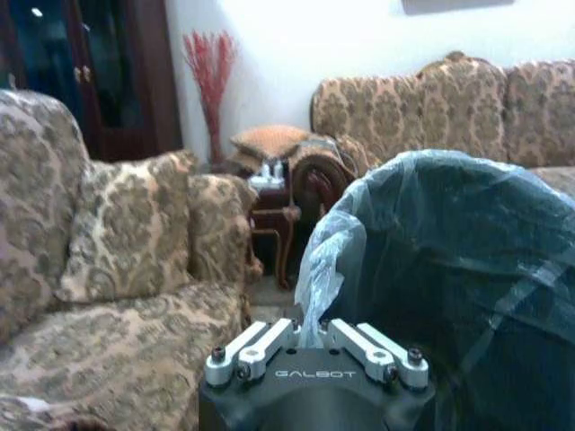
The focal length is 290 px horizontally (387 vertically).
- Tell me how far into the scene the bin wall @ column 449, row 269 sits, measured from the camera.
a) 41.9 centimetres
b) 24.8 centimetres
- b
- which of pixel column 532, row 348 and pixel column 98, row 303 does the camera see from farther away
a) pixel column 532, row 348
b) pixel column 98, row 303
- b
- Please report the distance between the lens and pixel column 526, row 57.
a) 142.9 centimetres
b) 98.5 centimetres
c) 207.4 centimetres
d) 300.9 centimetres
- c
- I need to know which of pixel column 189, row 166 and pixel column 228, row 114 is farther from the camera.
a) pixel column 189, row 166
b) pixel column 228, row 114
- b
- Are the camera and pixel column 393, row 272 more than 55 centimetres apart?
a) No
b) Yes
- a
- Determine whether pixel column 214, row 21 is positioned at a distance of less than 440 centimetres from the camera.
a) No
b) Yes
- b
